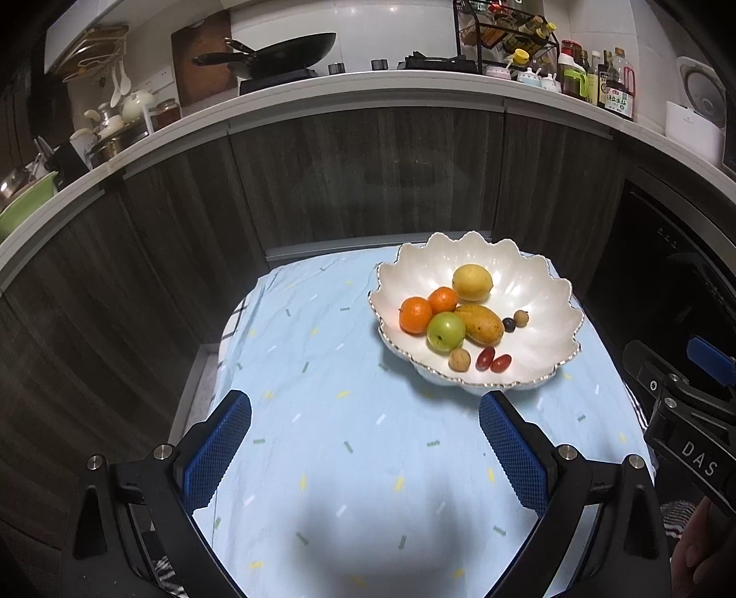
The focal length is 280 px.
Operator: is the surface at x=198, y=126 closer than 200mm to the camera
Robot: no
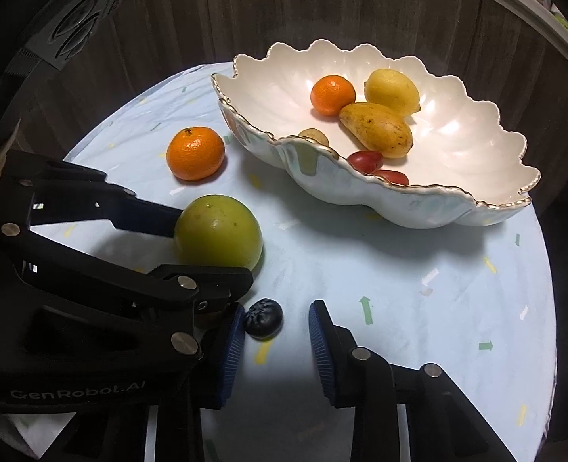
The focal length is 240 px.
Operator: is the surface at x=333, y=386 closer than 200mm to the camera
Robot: yes
